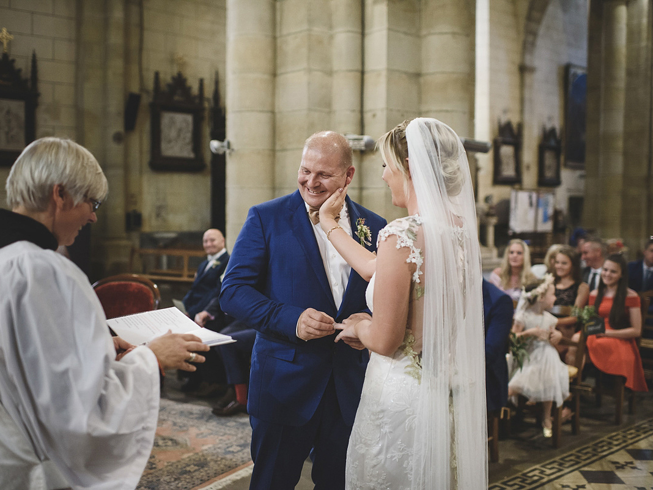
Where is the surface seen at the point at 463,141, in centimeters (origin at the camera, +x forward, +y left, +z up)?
(469, -106, 80)

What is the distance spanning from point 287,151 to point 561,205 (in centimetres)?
1127

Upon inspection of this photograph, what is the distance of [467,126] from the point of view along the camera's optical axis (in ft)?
16.8

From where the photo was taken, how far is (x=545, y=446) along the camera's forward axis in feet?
13.7

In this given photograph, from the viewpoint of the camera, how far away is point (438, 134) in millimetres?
1929

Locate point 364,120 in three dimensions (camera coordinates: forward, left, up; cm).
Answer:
(505, -32, 103)

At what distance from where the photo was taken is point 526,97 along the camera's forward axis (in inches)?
524

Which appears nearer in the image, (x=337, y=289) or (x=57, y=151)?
(x=57, y=151)

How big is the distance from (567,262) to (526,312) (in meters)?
1.00

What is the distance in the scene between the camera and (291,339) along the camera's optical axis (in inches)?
87.3

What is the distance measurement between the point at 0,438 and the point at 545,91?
1439 centimetres

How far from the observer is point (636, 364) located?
4912mm

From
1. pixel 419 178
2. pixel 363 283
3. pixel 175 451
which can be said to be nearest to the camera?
pixel 419 178

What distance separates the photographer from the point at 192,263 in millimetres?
10092

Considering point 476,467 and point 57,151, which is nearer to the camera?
point 57,151

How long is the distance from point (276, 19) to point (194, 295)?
2466 millimetres

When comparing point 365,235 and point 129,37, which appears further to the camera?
point 129,37

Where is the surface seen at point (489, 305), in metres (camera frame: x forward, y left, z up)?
(3.86, -1.03, -0.38)

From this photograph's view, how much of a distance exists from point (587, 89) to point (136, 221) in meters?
8.19

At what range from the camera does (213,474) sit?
352cm

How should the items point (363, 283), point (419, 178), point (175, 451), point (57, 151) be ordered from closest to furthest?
point (57, 151)
point (419, 178)
point (363, 283)
point (175, 451)

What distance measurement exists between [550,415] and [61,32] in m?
8.56

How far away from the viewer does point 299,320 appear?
6.90ft
